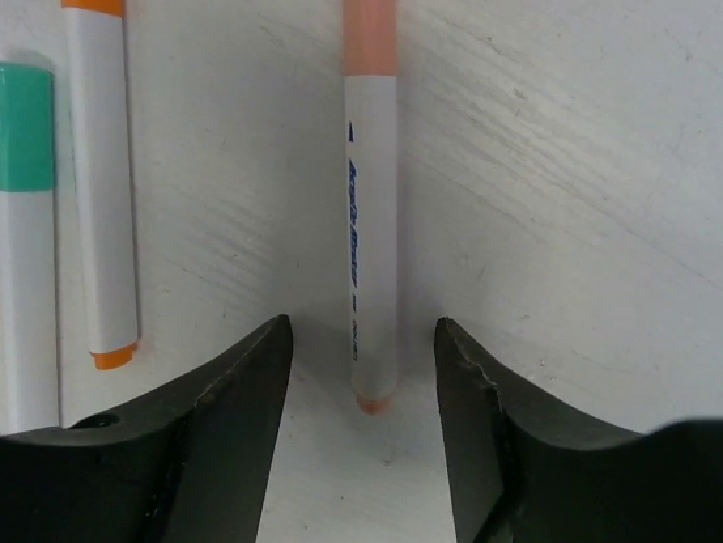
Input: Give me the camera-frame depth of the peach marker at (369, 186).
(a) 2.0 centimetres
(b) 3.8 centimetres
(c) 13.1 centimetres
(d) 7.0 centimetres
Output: (c)
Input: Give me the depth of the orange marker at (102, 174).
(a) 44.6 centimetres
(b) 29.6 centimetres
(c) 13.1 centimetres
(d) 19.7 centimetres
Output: (c)
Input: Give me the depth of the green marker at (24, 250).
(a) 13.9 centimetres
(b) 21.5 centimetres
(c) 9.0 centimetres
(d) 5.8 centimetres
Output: (a)
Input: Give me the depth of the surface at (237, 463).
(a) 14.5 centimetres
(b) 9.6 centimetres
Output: (b)
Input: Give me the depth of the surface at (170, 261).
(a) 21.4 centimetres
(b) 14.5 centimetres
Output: (b)
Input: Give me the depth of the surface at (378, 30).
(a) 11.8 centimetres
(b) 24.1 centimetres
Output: (a)
